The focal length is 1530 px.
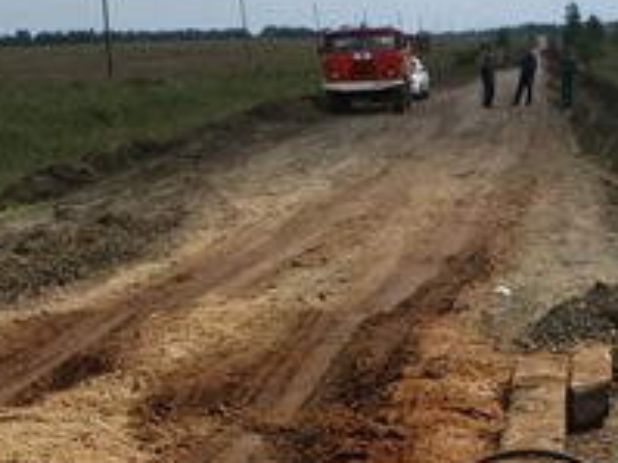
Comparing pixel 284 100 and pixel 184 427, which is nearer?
pixel 184 427

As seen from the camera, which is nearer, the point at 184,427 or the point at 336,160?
the point at 184,427

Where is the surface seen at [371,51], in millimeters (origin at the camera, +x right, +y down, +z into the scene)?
(1450, -4119, 35516)

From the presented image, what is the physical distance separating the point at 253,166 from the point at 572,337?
13.4m

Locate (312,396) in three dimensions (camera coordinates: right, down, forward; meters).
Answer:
(0.02, 0.98, 9.09)

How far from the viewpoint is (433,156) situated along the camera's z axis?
2365 centimetres

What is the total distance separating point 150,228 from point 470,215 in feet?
11.0

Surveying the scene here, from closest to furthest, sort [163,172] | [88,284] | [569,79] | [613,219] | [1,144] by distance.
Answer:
[88,284] → [613,219] → [163,172] → [1,144] → [569,79]

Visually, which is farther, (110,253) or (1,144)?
(1,144)

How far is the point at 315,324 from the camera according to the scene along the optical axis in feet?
35.8

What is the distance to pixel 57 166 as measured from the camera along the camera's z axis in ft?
72.1

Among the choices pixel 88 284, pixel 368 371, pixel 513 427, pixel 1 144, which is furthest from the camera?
pixel 1 144

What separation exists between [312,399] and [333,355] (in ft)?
3.35

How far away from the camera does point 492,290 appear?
11895 millimetres

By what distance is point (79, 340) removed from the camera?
34.5 feet

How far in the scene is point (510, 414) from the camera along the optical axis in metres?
8.14

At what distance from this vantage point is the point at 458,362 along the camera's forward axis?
9.52m

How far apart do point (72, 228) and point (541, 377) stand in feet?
26.3

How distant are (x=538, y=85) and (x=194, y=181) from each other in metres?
30.5

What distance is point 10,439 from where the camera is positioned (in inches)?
304

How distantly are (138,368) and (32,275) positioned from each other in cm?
389

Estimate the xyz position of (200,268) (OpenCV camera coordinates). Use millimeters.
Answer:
(-929, 328, 13428)

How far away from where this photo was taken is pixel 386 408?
28.0 feet
